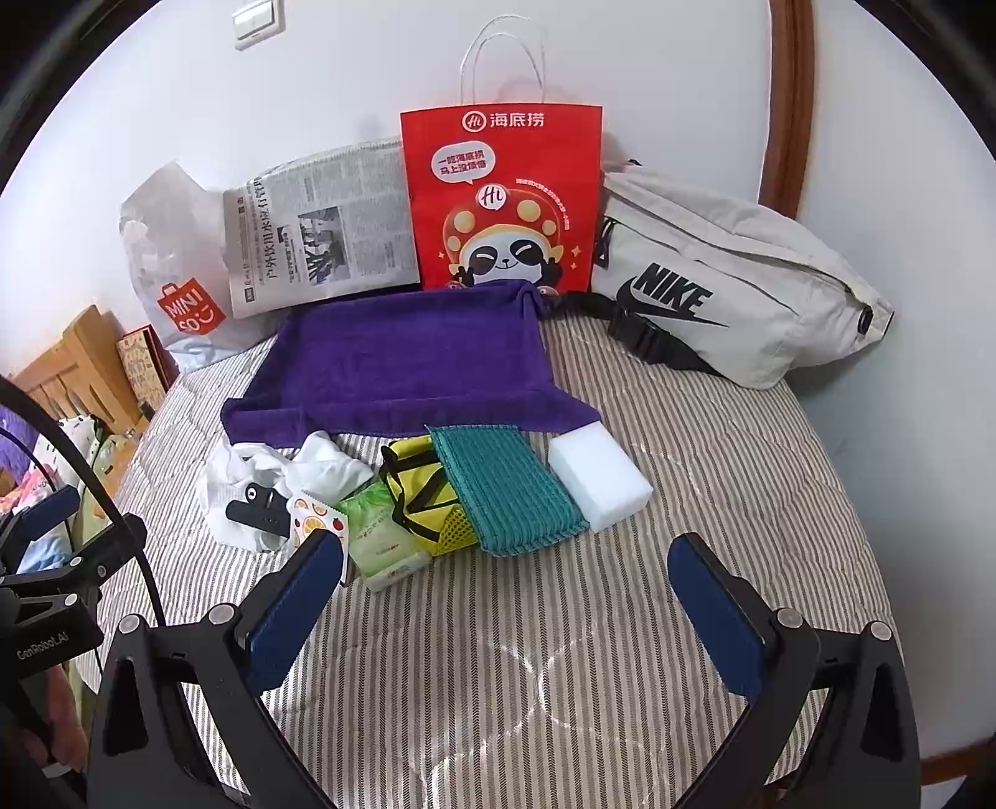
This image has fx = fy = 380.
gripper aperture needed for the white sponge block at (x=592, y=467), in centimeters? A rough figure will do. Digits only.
5

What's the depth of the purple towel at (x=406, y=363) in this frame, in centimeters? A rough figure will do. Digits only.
42

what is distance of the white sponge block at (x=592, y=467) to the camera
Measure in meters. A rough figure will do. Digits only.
0.29

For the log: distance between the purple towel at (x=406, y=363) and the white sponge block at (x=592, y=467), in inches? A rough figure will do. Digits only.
10

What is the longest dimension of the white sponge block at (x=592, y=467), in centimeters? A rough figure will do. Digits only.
8

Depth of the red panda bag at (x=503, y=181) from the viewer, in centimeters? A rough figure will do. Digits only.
38

